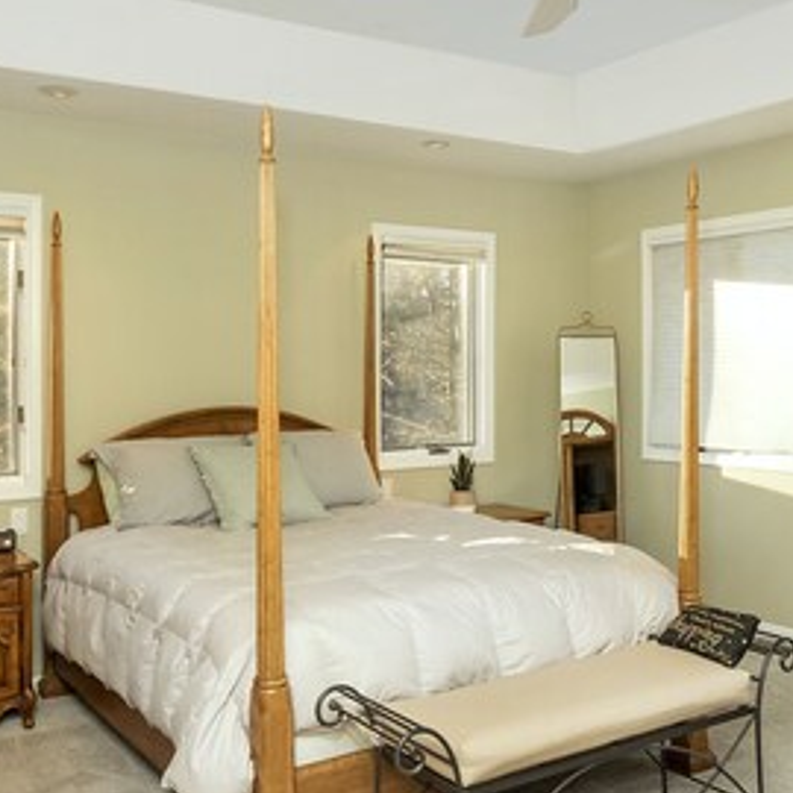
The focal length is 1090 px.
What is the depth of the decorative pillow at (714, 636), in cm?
325.4
